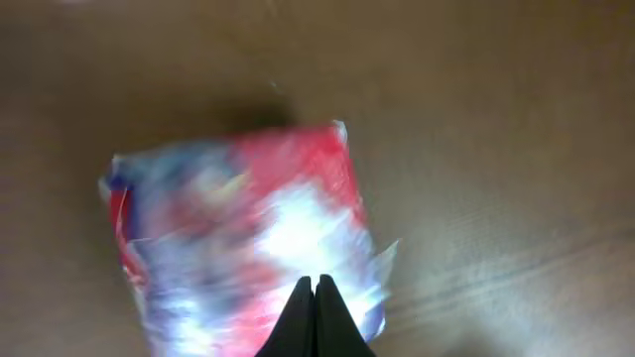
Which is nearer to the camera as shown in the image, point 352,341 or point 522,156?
point 352,341

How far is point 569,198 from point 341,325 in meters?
0.293

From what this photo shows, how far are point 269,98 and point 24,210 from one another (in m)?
0.162

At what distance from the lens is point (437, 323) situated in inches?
9.85

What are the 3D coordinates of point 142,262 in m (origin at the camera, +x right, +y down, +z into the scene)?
(-0.082, 0.039, 0.149)

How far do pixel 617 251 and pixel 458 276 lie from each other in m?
0.160

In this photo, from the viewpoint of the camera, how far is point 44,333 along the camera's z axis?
195 mm

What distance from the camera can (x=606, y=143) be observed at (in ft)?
0.910

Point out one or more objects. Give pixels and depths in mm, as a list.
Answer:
- packet (239, 228): 152 mm

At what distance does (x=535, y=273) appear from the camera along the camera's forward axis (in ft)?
0.877

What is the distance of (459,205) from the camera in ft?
0.820

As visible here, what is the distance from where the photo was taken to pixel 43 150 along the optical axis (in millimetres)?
191

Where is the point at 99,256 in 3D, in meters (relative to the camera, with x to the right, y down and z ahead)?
(-0.137, 0.048, 0.200)

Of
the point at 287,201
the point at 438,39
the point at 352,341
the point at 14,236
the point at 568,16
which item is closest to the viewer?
the point at 352,341

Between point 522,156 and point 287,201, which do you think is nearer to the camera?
point 287,201

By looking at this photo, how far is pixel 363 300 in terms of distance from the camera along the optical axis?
17.1cm

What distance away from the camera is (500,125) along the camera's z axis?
255 millimetres

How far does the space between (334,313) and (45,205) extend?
0.681 feet
